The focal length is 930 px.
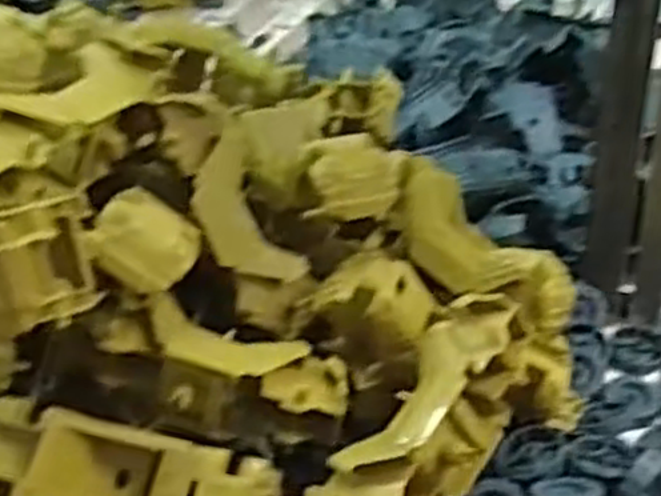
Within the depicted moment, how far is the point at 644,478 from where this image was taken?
469 mm

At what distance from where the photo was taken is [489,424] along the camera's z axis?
511 millimetres

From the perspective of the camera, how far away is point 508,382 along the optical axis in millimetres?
524

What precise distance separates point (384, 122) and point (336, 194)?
6.61 inches

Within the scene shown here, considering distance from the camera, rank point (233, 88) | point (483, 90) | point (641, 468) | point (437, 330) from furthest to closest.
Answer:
point (483, 90) → point (233, 88) → point (437, 330) → point (641, 468)

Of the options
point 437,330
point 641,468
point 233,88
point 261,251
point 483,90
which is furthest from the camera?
point 483,90

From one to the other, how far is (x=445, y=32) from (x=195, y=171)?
0.330 meters

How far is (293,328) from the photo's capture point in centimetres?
59.1

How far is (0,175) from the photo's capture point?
49.0 centimetres

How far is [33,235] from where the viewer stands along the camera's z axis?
435 millimetres

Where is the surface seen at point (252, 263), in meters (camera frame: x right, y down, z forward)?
(-0.047, 0.010, 0.581)

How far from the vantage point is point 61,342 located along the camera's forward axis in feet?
1.909

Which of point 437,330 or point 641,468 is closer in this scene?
point 641,468

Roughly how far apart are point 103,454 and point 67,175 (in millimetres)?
159

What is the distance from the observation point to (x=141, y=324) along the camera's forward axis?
1.817 feet

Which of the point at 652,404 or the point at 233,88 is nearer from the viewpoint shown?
the point at 652,404

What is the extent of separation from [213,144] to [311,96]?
19.8 centimetres

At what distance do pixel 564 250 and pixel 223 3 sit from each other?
74.0cm

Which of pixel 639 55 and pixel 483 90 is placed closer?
pixel 639 55

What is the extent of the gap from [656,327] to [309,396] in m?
0.264

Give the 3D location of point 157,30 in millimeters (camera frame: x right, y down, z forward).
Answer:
(-119, -153, 687)

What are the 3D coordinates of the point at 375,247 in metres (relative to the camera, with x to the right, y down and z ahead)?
(0.030, 0.000, 0.622)

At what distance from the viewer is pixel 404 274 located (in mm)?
572
